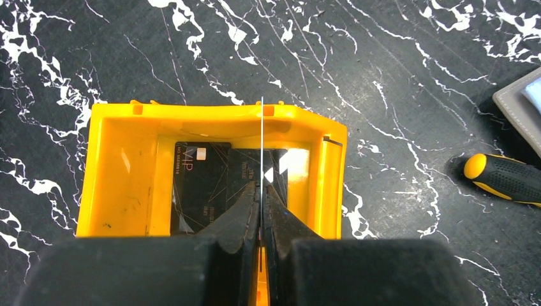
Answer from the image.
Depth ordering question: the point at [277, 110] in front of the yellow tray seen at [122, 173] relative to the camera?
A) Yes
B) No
A
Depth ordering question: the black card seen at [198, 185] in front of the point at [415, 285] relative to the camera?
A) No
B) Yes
A
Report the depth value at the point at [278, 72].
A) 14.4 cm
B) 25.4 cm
B
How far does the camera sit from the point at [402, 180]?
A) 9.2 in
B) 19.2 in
A
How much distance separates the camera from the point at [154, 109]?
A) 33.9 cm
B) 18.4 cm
B
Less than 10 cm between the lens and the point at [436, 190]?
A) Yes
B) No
B
